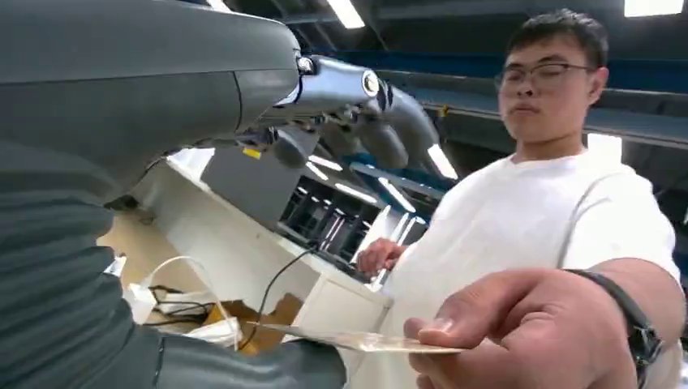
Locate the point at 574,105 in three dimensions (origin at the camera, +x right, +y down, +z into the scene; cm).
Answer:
(39.5, -15.6, 59.7)

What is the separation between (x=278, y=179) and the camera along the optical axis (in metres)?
0.69

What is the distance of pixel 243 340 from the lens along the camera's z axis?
0.64 metres

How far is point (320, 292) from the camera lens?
0.54 metres

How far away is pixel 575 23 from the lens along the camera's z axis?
1.869 feet

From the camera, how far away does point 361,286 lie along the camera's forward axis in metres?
0.60

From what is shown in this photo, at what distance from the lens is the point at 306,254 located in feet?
1.98

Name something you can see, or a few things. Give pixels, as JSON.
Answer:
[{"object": "card", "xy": [365, 341]}]

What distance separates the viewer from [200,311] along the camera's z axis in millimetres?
726

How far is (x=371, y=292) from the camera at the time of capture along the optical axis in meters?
0.63
